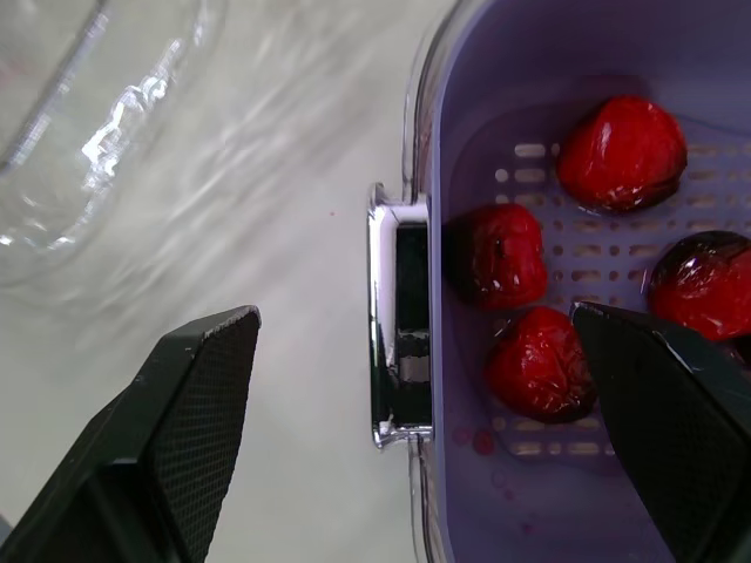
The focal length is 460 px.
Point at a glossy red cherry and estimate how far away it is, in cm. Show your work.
Location: (622, 161)
Endpoints: (585, 120), (665, 199)
Size in pixels = sqrt((665 - 585)^2 + (199 - 120)^2) = 112 px
Physical size ≈ 3.2 cm
Depth = focal length * physical size / size in pixels = 460 * 3.2 / 112 = 13.1 cm
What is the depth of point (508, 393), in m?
0.130
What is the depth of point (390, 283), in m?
0.087
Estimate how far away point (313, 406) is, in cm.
15.8
